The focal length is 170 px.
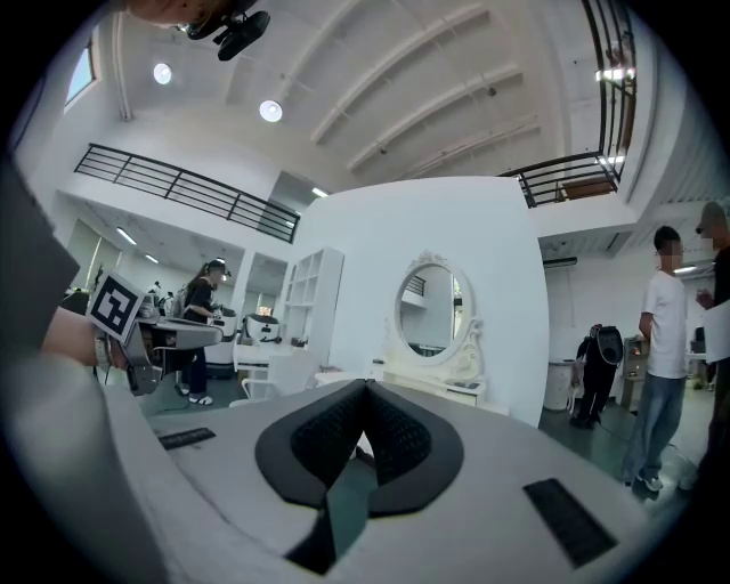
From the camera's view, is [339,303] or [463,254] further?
[339,303]

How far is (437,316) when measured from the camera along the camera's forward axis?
0.98 metres

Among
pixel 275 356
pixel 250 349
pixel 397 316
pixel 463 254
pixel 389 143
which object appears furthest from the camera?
pixel 389 143

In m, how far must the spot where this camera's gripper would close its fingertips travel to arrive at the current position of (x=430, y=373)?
0.94

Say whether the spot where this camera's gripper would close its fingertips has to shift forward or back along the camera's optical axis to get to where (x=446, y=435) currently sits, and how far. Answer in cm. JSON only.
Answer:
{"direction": "back", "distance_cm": 5.8}

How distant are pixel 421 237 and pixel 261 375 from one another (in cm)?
172.8

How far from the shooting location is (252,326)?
2.43 meters

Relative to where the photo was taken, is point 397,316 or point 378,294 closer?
point 397,316

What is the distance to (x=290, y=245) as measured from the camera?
12.046 ft

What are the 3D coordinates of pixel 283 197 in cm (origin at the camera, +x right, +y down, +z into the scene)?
(-229.1, -264.6, 424.2)

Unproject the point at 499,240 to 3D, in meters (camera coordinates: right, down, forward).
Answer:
(0.738, -0.284, 0.785)

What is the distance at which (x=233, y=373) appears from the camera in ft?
7.15

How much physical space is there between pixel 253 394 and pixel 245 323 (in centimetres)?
183.9

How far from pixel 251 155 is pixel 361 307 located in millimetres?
5057

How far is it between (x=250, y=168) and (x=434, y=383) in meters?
5.46

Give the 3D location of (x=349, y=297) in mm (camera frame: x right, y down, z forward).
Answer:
(-144, 53, 1627)

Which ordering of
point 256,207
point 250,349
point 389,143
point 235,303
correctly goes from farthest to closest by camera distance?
point 389,143 > point 256,207 > point 235,303 > point 250,349

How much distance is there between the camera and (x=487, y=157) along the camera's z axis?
3425 mm

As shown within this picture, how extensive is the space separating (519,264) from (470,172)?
4984 millimetres

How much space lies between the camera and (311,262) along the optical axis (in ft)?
6.27

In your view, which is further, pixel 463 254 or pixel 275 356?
pixel 275 356

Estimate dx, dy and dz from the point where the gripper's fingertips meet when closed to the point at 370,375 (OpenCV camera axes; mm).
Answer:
(41, 481, 920)

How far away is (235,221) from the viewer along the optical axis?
2.96m

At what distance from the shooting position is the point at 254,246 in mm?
3194

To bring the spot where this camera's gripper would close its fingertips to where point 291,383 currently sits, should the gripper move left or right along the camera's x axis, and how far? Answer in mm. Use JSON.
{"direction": "left", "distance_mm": 513}

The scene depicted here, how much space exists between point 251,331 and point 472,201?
3149 millimetres

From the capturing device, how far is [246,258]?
10.117ft
